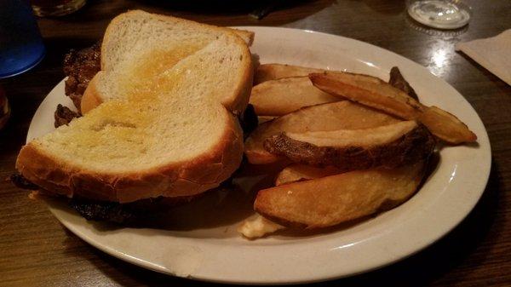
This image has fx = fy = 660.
Query: Longest visible extent of the steak sandwich at (147,113) (cm)? Roughly is fine. Answer in a sentence.
Result: The object referred to as the steak sandwich at (147,113) is roughly 15 cm long.
Query: What size is the potato wedge at (339,197) along its longest edge (cm)? Roughly is fine. Answer in a sentence.
Result: The true length of the potato wedge at (339,197), not its pixel size, is 9 cm.
Query: Tell me how wide the steak sandwich at (147,113) is. I need it in cm. Roughly is fine. Answer in a sentence.
Result: Width-wise, the steak sandwich at (147,113) comes in at 10 cm.
Query: Tell me the distance from the viewpoint to the potato wedge at (339,197). I need it in cm. Roughly is fine. Answer in a sentence.
Result: The camera is separated from the potato wedge at (339,197) by 34 cm.
